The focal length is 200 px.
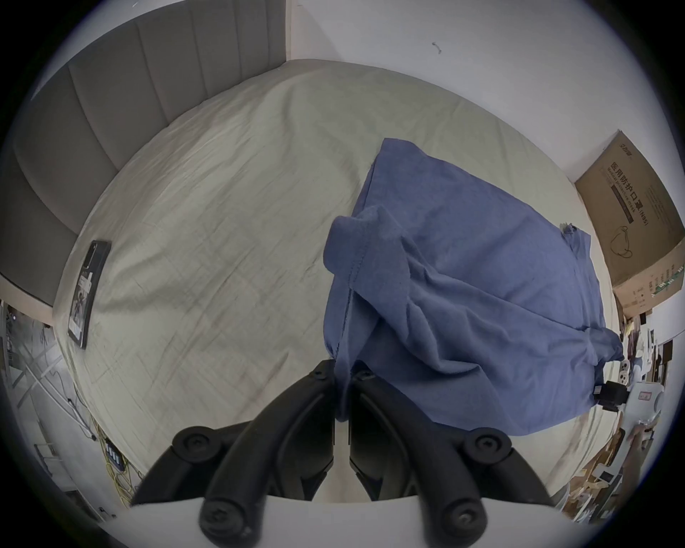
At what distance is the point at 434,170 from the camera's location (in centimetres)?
23.1

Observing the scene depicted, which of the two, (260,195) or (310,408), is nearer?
(310,408)

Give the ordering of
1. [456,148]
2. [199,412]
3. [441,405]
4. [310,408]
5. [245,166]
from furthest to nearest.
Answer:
[456,148], [245,166], [441,405], [199,412], [310,408]

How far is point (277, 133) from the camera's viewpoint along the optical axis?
23.9cm

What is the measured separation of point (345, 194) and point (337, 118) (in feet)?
0.60

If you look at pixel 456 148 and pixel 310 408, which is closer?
pixel 310 408

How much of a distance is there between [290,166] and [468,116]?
547 millimetres

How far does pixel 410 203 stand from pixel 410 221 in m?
0.03

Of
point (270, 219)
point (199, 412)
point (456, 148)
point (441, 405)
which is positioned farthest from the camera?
point (456, 148)

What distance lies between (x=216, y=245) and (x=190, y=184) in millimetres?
119

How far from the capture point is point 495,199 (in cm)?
22.9

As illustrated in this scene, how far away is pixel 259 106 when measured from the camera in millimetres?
277

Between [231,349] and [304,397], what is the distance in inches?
3.91

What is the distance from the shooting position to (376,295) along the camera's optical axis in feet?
0.47

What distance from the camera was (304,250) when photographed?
174mm

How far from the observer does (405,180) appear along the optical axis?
0.22 meters

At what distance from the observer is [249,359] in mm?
137

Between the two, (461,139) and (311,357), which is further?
(461,139)

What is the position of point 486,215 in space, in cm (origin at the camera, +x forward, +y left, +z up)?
(21.3, -18.5, 7.7)

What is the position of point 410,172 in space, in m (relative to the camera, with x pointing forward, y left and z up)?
(0.223, -0.083, 0.128)

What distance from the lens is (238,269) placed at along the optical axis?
16.2 centimetres

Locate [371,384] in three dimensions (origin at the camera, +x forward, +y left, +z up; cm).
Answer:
(7.9, -1.2, -4.7)

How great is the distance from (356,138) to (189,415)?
373mm
